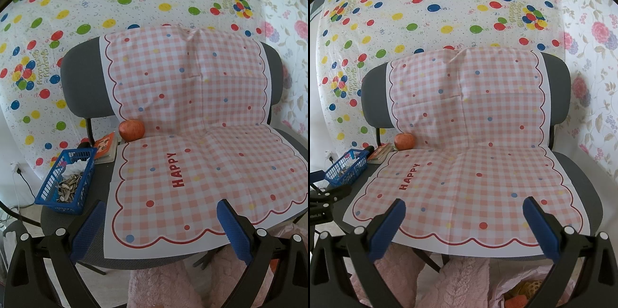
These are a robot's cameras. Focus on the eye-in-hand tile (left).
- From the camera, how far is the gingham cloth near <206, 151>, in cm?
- 37 centimeters
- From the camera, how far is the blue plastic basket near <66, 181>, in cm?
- 29 centimeters
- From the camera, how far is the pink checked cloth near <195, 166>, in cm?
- 32 centimeters
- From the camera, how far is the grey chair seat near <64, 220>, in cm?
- 25 centimeters
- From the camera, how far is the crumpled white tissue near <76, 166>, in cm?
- 32 centimeters
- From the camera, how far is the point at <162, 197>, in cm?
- 27 centimeters
